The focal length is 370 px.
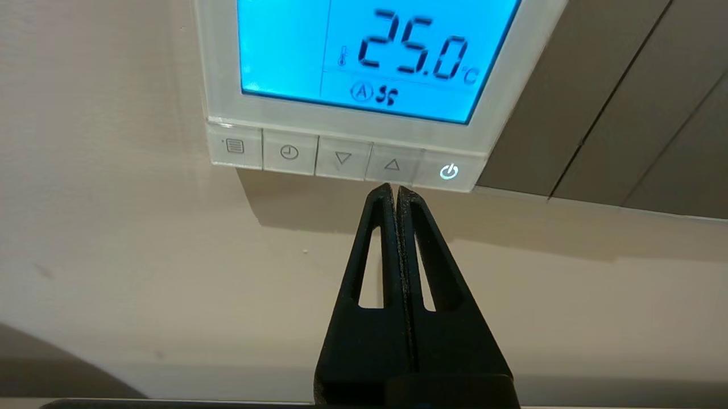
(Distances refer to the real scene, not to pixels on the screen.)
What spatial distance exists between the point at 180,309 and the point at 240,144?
135mm

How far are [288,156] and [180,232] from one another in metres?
0.08

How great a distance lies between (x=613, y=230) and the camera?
0.556 ft

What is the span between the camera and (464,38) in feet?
0.30

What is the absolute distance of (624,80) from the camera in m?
0.10

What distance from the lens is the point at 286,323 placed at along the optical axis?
21.5 cm

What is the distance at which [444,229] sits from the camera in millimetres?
163

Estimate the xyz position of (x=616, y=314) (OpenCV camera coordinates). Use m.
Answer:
(0.154, 0.064, 0.224)

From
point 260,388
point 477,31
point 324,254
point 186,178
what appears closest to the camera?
point 477,31

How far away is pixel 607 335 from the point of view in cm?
24.3

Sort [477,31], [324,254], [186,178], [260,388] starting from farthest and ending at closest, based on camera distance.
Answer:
[260,388], [324,254], [186,178], [477,31]

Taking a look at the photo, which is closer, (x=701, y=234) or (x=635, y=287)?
(x=701, y=234)

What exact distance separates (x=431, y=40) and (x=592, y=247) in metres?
0.14

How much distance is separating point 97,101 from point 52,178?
4.3 cm

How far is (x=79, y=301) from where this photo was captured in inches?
7.56

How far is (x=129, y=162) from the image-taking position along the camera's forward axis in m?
0.13

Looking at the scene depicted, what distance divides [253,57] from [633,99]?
107 mm

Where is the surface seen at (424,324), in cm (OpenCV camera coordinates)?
(1.3, 2.5, 7.9)

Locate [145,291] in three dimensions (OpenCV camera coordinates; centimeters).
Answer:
(-11.2, 4.2, 18.8)

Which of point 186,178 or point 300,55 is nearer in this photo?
point 300,55

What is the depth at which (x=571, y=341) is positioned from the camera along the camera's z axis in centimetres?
24.7
